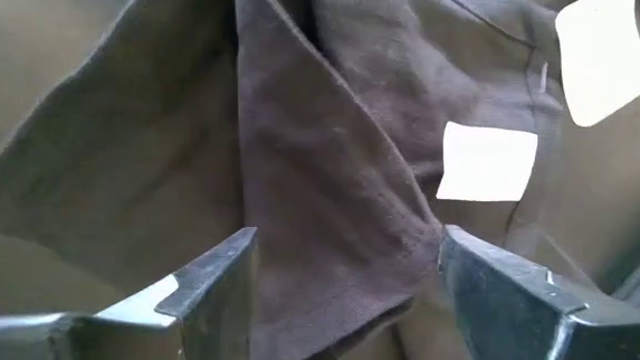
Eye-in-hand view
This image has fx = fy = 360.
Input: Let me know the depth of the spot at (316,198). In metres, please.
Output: Around 0.124 m.
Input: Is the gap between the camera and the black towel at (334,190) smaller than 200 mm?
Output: Yes.
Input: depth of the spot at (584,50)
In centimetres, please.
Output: Around 14.6 cm.
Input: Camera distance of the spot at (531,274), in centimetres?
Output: Around 7.3 cm.
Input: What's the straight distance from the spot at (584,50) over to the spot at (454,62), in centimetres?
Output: Around 5.9 cm.
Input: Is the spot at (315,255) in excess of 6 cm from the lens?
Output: Yes.
